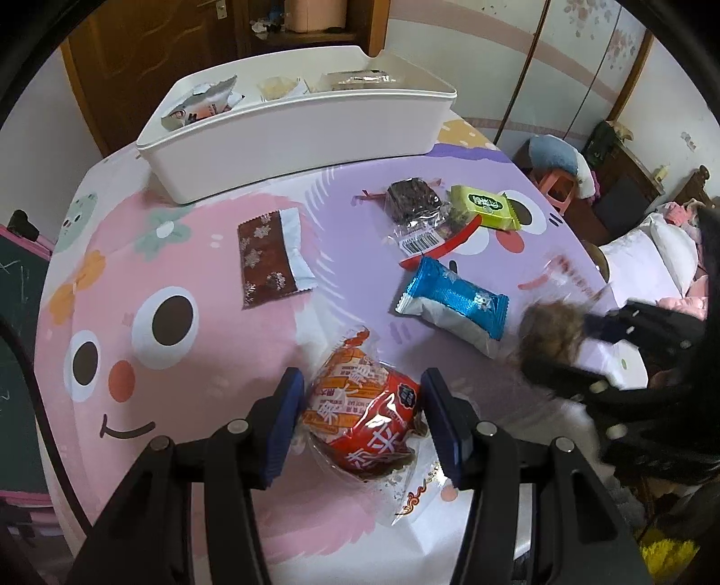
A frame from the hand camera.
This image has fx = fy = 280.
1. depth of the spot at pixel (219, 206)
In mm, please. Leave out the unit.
227
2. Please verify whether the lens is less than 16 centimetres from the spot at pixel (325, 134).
no
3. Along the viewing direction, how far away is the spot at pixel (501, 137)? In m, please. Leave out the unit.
1.134
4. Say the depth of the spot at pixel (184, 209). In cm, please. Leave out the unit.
22.5
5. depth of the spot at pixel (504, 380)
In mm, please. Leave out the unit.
174
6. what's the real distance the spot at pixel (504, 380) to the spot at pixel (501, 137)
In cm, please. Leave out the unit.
150.2
